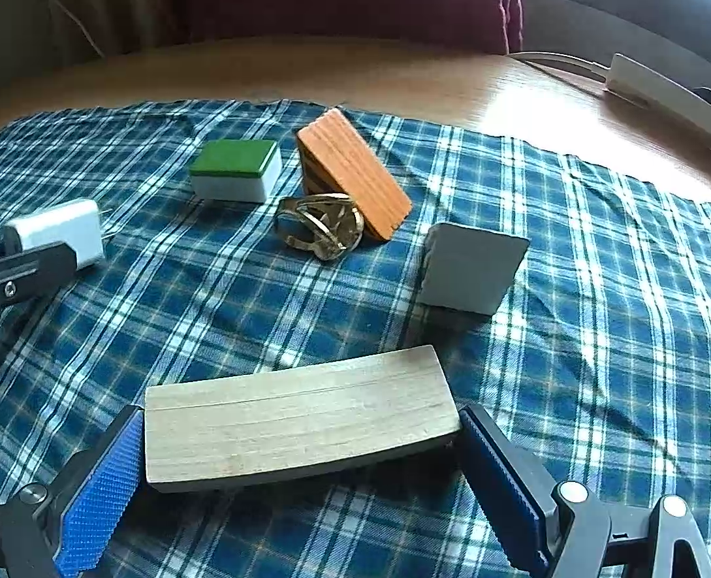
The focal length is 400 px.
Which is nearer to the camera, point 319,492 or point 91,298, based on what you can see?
point 319,492

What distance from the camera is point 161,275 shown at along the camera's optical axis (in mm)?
160

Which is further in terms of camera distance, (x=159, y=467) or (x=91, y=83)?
(x=91, y=83)

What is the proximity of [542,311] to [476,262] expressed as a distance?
44mm

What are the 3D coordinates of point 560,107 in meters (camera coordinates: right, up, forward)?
(0.170, 0.145, 0.272)

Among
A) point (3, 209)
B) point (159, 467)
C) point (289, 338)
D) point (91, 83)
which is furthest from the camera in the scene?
point (91, 83)

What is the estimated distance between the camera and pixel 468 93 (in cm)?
27.3

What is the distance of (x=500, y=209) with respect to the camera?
0.619ft

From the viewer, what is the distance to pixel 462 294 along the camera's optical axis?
142mm

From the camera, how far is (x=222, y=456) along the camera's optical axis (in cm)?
9.6

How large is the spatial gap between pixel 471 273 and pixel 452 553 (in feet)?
0.294

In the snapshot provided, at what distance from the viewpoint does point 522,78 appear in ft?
1.001

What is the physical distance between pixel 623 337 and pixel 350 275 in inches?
4.68

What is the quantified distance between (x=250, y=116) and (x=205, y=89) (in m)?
0.080

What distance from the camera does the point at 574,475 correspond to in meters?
0.111

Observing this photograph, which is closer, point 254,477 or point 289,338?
point 254,477

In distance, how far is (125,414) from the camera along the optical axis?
9.6 centimetres

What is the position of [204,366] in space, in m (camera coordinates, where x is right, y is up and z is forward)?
(-0.054, -0.028, 0.135)

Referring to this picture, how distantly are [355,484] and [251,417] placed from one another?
0.126 feet

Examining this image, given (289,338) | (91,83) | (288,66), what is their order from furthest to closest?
(91,83), (288,66), (289,338)

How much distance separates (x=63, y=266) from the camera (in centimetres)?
13.0

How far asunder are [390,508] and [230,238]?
0.129m

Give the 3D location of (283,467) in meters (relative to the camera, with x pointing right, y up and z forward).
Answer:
(-0.018, -0.047, 0.096)
